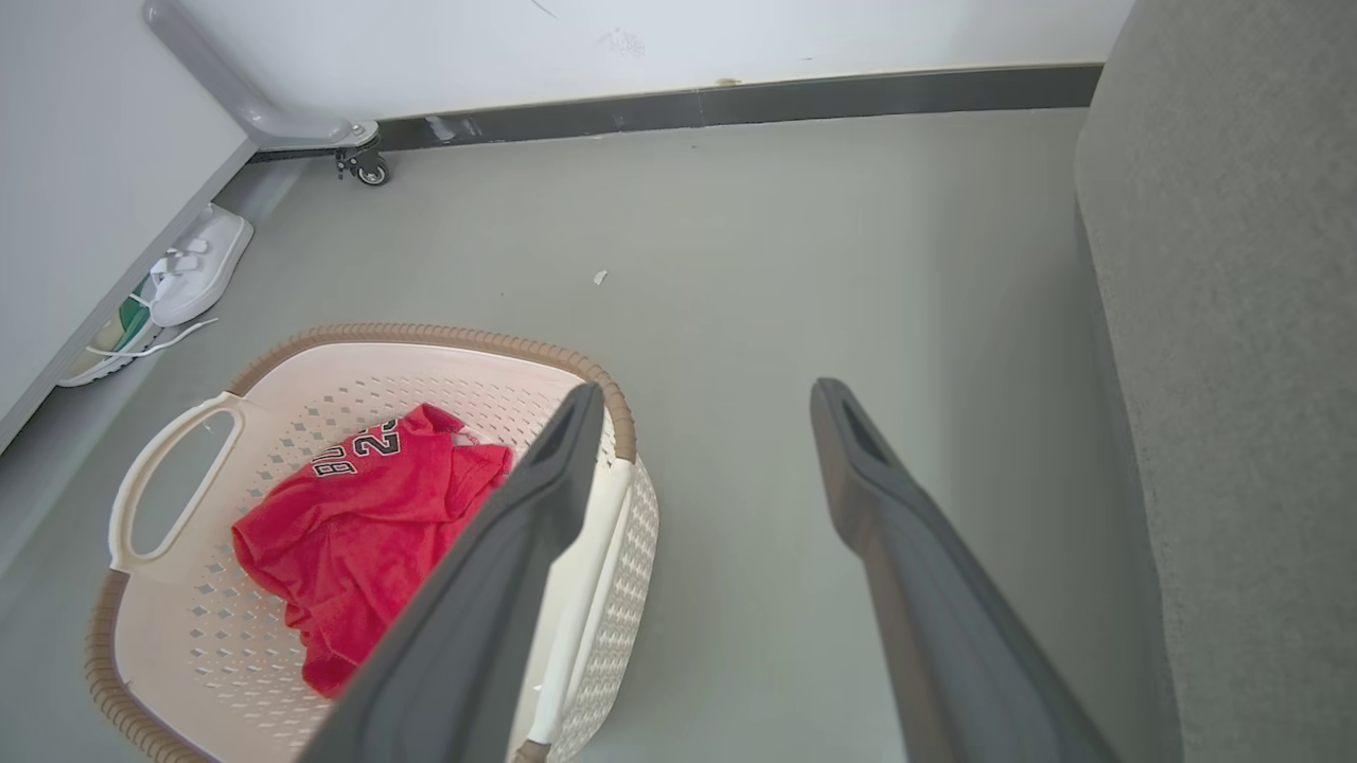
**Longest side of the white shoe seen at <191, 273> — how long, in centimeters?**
About 17 cm.

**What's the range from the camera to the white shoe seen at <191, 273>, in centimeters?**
About 61 cm.

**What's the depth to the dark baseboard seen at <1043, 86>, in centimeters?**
About 49 cm.

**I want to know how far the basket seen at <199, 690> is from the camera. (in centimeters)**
About 26 cm.

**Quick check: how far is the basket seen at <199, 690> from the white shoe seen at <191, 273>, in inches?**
About 22 in.

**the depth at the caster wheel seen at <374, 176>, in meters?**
About 0.67 m.

